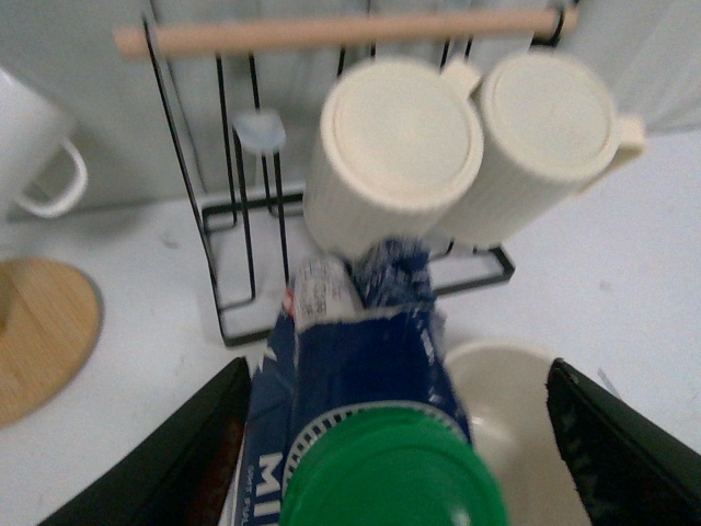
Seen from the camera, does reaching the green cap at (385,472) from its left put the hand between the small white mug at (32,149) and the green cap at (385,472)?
yes
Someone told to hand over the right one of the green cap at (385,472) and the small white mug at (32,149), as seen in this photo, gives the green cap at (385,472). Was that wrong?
no
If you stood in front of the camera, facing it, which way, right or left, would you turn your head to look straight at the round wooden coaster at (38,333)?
right
